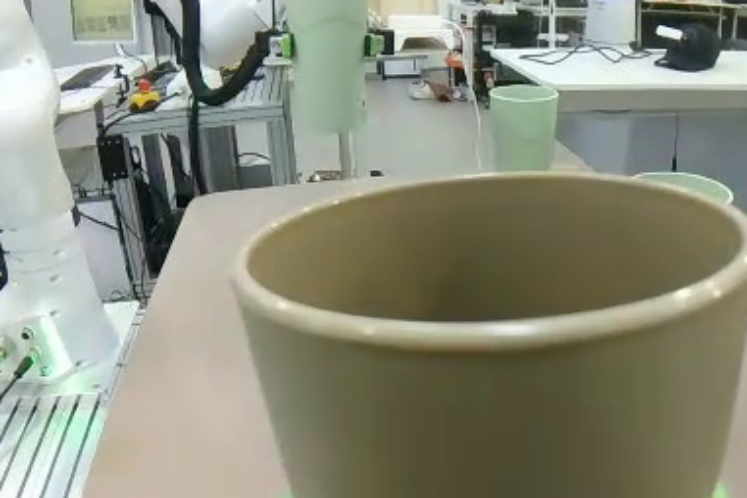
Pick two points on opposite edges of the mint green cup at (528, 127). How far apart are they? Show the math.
Actual size ≈ 7.9 cm
Opposite edges: (493, 127), (555, 127)
Size in pixels = 555 − 493 = 62 px
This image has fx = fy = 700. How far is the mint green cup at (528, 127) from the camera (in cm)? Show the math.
Depth = focal length × actual size / size in pixels = 700 × 7.9 / 62 = 89.2 cm
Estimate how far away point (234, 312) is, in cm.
70.9
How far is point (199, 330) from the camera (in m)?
0.674
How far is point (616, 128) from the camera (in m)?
3.825
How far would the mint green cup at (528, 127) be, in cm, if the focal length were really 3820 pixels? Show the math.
Depth = focal length × actual size / size in pixels = 3820 × 7.9 / 62 = 486.7 cm
